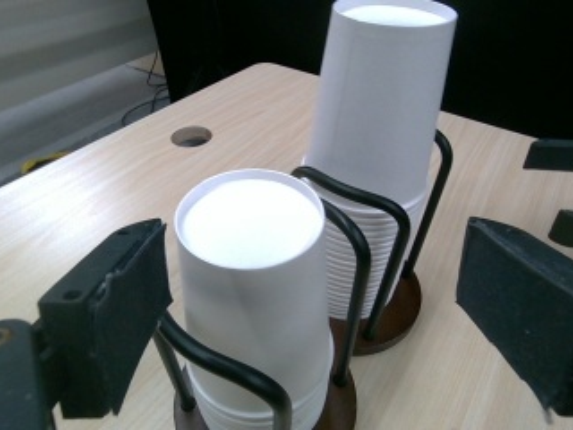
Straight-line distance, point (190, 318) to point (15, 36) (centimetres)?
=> 159.3
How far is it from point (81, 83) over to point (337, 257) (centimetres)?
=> 200.6
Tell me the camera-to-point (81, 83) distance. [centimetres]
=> 183.0
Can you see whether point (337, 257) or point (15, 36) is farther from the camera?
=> point (15, 36)
